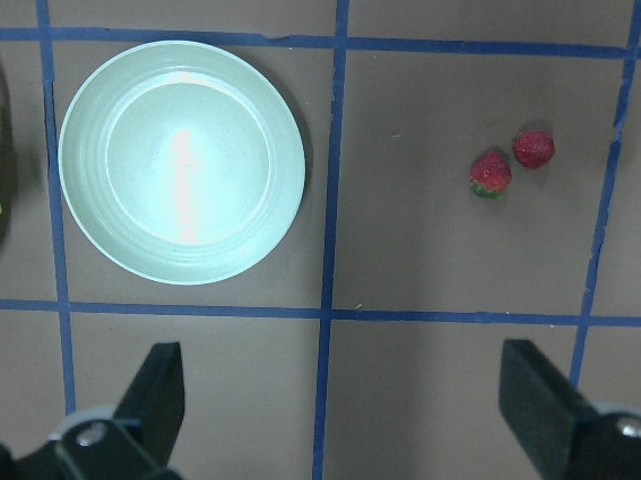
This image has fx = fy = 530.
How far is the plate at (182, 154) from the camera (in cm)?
42.6
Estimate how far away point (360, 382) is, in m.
0.498
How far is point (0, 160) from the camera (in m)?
0.447
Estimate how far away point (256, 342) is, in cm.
48.7
